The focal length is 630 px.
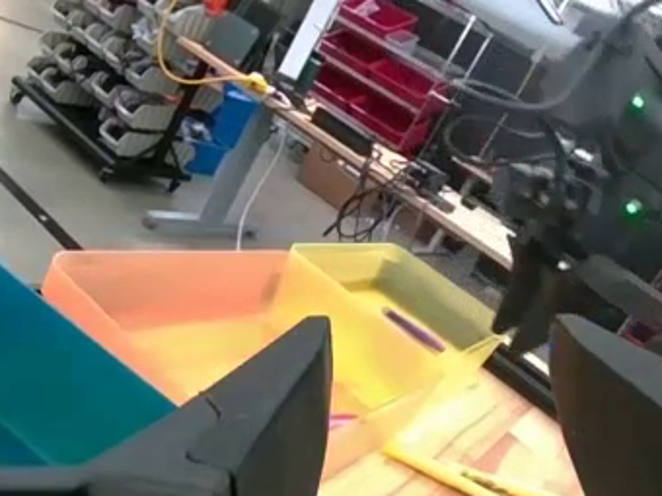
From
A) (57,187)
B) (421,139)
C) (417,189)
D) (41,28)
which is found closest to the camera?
(417,189)

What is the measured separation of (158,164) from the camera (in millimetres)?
3349

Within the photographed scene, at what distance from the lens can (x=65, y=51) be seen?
3.23 m

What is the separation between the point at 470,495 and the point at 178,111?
297.0cm

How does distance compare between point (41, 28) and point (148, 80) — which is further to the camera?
point (41, 28)

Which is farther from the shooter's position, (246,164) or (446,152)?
(446,152)

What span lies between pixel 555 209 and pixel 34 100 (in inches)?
127.90

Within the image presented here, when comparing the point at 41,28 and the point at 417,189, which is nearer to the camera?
the point at 417,189

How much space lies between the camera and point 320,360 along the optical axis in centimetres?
9.0

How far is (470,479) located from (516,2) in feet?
17.34

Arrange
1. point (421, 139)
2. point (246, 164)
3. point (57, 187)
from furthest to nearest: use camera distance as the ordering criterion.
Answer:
1. point (421, 139)
2. point (246, 164)
3. point (57, 187)

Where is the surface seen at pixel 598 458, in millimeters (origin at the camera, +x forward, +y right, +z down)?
(84, 37, 29)

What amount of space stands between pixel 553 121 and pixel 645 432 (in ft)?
1.18

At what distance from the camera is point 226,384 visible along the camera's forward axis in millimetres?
79

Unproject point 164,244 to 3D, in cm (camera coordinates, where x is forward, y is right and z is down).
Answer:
(283.8, -71.9, -1.8)

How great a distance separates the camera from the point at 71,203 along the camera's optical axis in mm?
2719

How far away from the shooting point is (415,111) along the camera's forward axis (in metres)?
5.04

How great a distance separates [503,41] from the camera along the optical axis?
5046 mm

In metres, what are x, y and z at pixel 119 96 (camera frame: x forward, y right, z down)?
(3.037, -0.979, -0.712)

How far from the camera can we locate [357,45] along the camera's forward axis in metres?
5.29

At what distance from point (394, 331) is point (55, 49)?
319.9 cm

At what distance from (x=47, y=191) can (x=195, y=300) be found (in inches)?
96.70

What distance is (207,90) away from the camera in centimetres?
326.6
